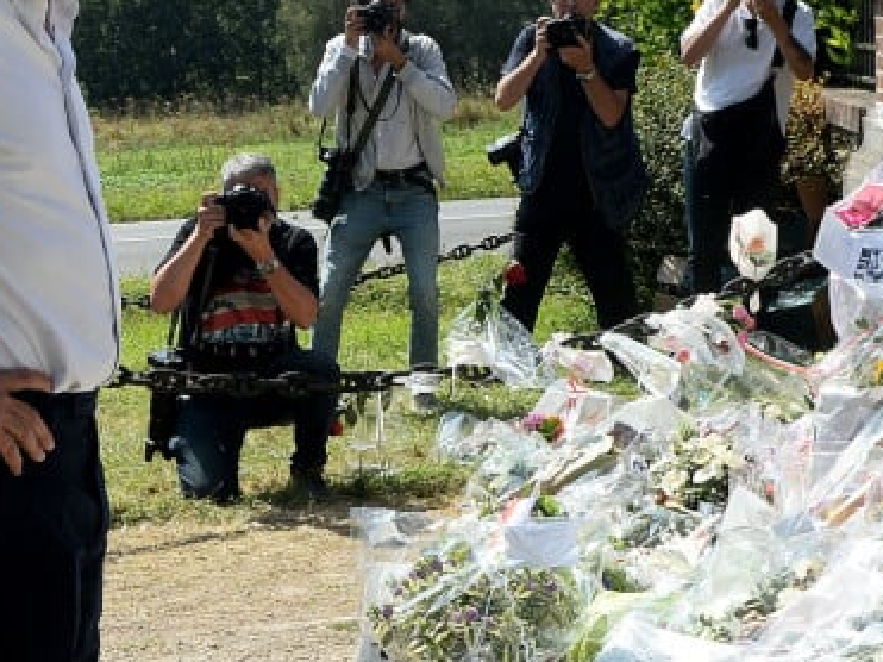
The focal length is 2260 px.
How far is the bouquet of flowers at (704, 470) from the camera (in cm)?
527.7
